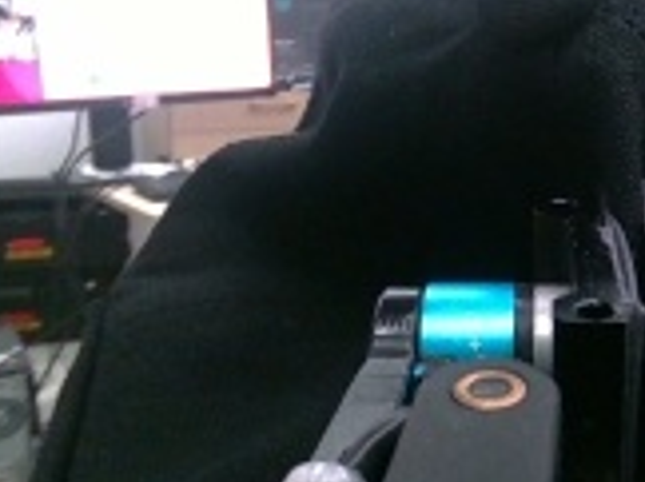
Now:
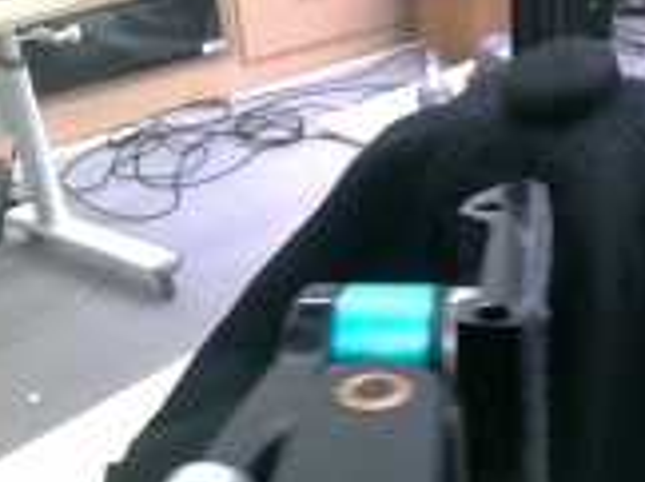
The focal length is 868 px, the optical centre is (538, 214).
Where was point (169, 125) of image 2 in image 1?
hidden
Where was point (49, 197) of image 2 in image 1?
hidden
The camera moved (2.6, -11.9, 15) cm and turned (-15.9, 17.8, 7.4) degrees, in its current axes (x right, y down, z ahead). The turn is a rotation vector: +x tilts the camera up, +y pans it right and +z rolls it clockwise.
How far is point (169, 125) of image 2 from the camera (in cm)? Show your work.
Match in image 1: hidden, so can't triangulate
Depth ~ 267.3 cm
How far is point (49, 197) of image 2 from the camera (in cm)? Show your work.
Match in image 1: hidden, so can't triangulate
Depth ~ 187.6 cm
